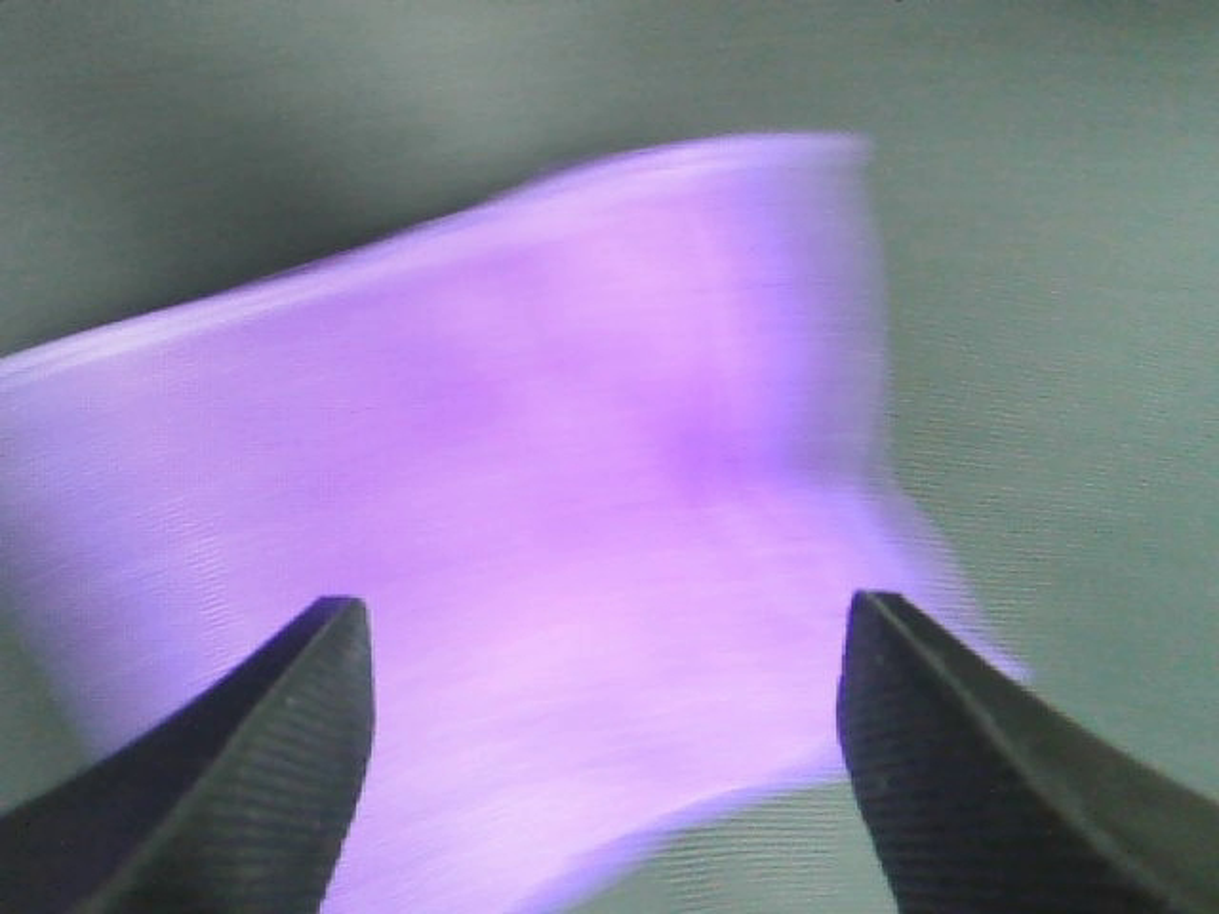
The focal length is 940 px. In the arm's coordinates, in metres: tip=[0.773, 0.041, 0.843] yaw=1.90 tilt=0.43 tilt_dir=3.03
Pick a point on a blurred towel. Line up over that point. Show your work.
Blurred towel: at (496, 475)
Going straight down, the gripper lands at: (510, 556)
Gap right in the image ≈ -0.004 m
Gap up in the image ≈ 0.019 m
Image right, in the arm's axes = (cos(yaw), sin(yaw)) = (cos(1.90), sin(1.90)) = (-0.323, 0.946)
Image up, in the arm's axes = (-sin(yaw), cos(yaw)) = (-0.946, -0.323)
Move = gap right × image right + gap up × image up = -0.004 × (-0.323, 0.946) + 0.019 × (-0.946, -0.323) = (-0.017, -0.010) m
New position = tip + move = (0.773, 0.041) + (-0.017, -0.010) = (0.756, 0.031) m
Length of the move = √((-0.017)² + (-0.010)²) = 0.01972 m
Lined up to begin with (within 0.02 m)? 0.01972 < 0.02, so yes
